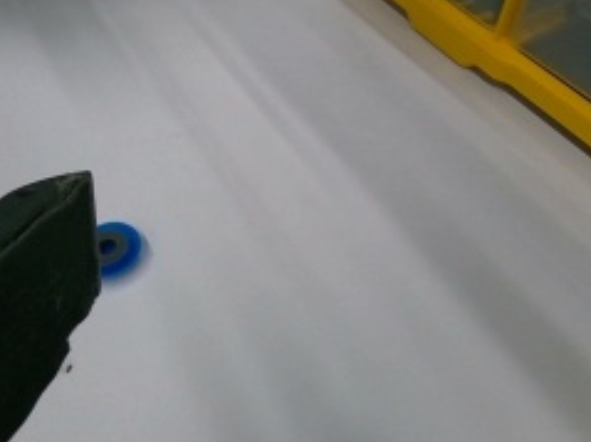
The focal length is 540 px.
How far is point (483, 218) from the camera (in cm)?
25.9
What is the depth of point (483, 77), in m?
0.332
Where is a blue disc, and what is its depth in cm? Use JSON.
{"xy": [119, 240], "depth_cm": 23.6}
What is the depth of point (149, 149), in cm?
28.3
